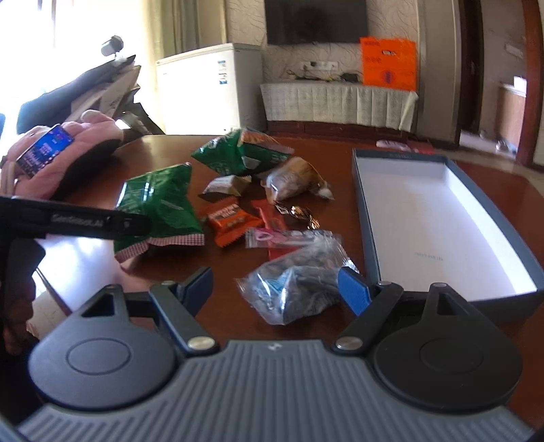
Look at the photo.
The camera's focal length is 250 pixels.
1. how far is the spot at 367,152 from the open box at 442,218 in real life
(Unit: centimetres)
18.0 centimeters.
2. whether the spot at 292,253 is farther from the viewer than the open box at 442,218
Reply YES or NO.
NO.
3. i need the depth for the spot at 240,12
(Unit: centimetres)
195.6 centimeters.
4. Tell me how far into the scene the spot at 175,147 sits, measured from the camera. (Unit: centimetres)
62.1 centimeters.
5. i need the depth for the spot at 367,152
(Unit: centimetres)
40.1 centimeters.
